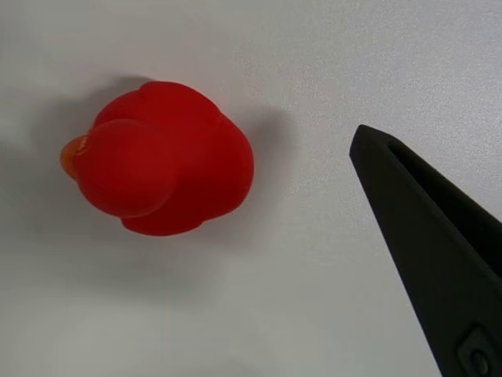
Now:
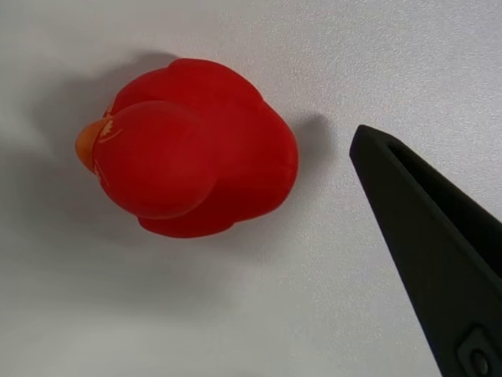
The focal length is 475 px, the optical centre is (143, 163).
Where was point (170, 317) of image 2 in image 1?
[160, 310]
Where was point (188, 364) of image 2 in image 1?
[180, 354]
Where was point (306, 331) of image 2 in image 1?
[287, 320]
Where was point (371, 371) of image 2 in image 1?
[353, 357]
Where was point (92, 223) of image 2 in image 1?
[85, 225]
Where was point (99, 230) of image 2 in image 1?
[92, 231]
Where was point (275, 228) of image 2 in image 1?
[251, 223]
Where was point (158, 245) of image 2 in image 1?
[145, 243]
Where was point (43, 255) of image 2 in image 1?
[44, 255]
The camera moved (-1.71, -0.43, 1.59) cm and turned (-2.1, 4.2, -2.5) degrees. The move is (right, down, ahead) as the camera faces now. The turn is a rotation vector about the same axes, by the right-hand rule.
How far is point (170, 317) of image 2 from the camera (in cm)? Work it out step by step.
Same point in image 1: (160, 310)
Lens distortion: small
Without the rotation = (160, 310) rotated by (2.1, -4.2, 2.5) degrees = (119, 291)
Parallax in x = 119 - 170 = -51 px
Pixels from centre = 119 - 143 = -24 px
Depth = (focal length × move right - pixels from centre × move ahead) / parallax = (475 × (-1.71) - (-24) × 1.59) / (-51) = (-812.25 - (-38.16)) / (-51) = -774.09 / (-51) = 15.2 cm
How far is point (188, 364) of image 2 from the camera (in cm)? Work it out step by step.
Same point in image 1: (180, 354)
Lens distortion: small
Without the rotation = (180, 354) rotated by (2.1, -4.2, 2.5) degrees = (137, 334)
Parallax in x = 137 - 188 = -51 px
Pixels from centre = 137 - 143 = -6 px
Depth = (focal length × move right - pixels from centre × move ahead) / parallax = (475 × (-1.71) - (-6) × 1.59) / (-51) = (-812.25 - (-9.54)) / (-51) = -802.71 / (-51) = 15.7 cm
